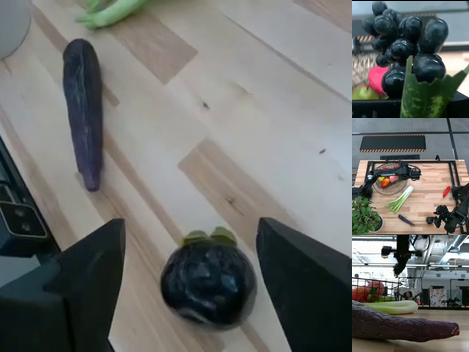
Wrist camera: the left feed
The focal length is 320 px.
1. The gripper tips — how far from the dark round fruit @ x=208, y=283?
10.5 cm
